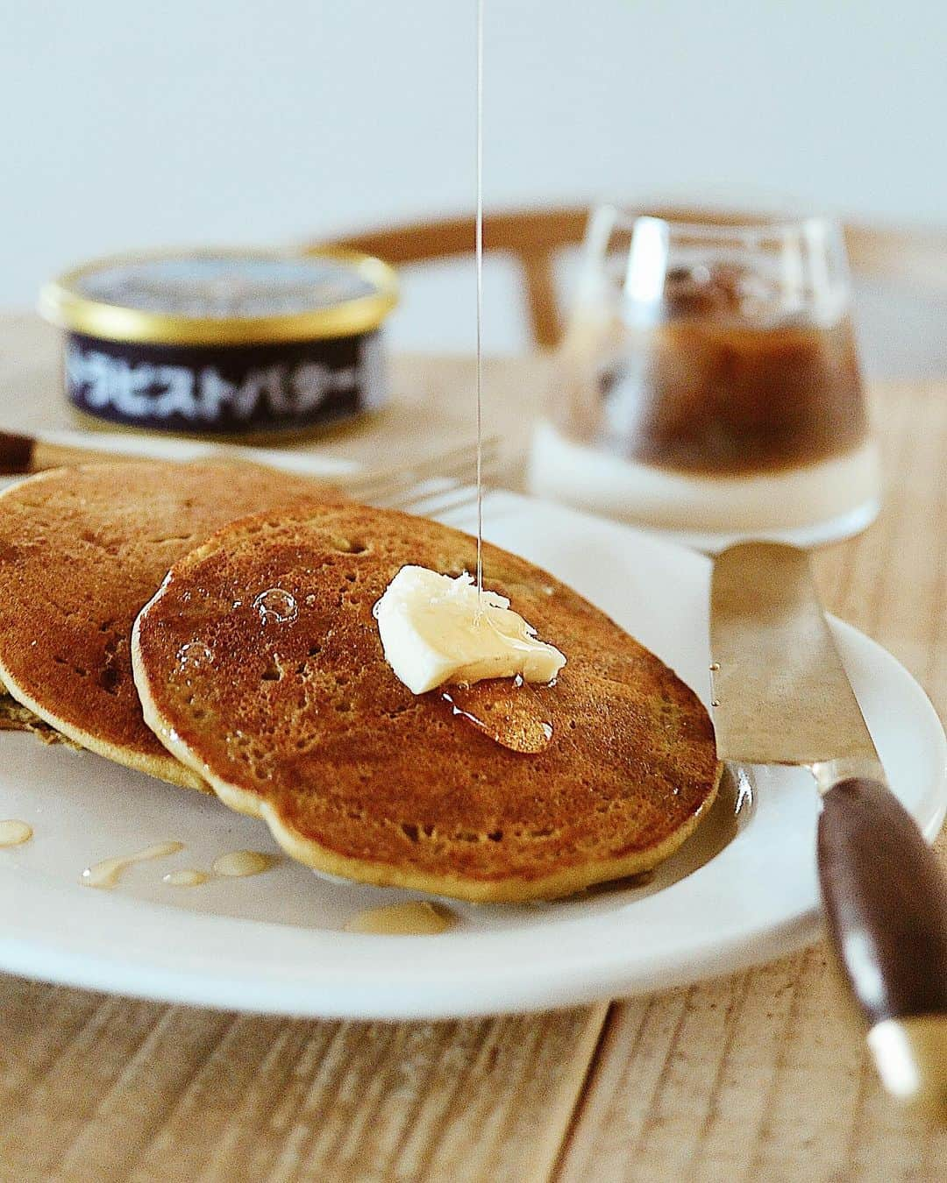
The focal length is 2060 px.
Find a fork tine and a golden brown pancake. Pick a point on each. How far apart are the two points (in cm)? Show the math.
Fork tine: at (422, 472), depth ≈ 54.5 cm
Golden brown pancake: at (402, 749), depth ≈ 37.2 cm
Difference across the image ≈ 6.0 cm
Depth difference = 54.5 - 37.2 = 17.3 cm
Total distance = √(difference across the image² + depth difference²) = √(6.0² + 17.3²) = 18.3 cm
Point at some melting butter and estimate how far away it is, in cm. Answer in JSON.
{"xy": [456, 634], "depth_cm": 38.6}
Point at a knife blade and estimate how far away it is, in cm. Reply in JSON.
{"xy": [779, 665], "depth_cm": 41.0}
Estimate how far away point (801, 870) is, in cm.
34.7
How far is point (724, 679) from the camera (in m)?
0.406
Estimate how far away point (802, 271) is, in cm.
54.3
